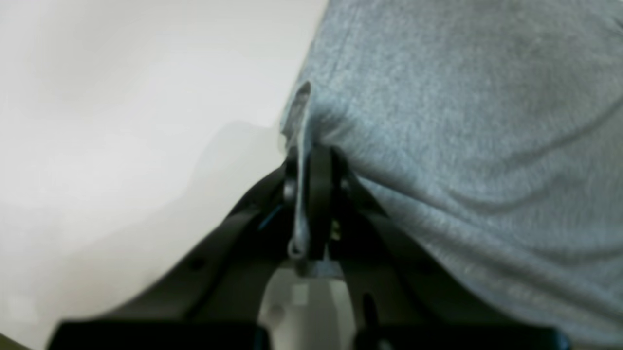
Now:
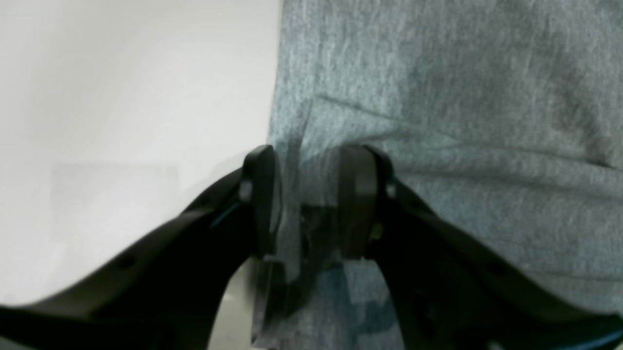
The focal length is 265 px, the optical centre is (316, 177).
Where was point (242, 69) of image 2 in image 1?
out of view
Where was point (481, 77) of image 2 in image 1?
out of view
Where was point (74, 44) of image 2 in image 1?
out of view
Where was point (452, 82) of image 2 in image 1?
out of view
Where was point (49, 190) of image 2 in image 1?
out of view
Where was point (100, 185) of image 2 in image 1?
out of view
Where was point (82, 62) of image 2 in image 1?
out of view
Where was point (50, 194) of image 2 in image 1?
out of view
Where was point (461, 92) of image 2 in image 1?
out of view
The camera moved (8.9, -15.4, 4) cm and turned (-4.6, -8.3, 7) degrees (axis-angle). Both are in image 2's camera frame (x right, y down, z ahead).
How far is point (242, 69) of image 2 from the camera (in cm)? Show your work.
In image 1: out of view, so can't triangulate
Depth ≈ 11.8 cm
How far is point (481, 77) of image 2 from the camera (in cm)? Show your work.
In image 1: out of view, so can't triangulate
Depth ≈ 11.8 cm
